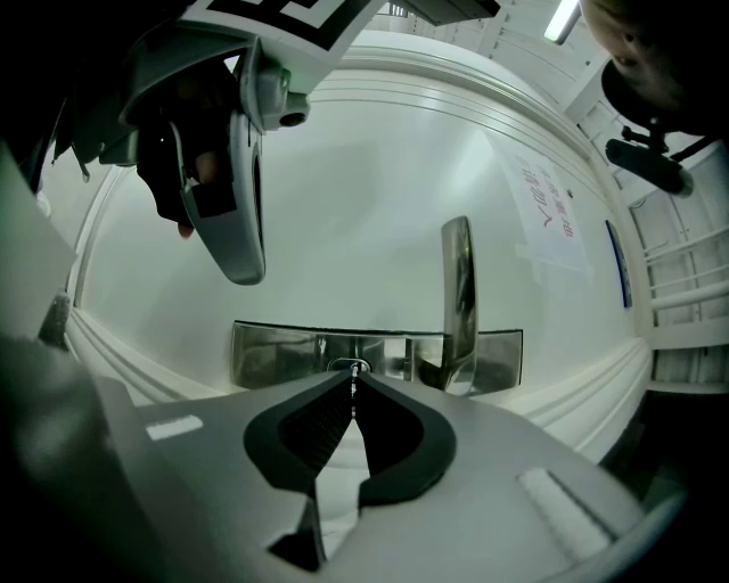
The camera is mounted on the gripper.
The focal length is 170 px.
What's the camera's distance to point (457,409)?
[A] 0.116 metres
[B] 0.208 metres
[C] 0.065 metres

[C] 0.065 metres

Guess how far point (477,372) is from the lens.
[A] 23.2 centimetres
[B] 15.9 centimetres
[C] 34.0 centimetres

[B] 15.9 centimetres

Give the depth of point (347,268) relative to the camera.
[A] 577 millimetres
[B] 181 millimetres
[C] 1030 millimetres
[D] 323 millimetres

[B] 181 millimetres

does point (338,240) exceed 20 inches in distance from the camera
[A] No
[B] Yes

[A] No

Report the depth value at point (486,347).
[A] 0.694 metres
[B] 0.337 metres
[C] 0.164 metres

[C] 0.164 metres

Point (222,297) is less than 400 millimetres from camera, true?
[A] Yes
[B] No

[A] Yes

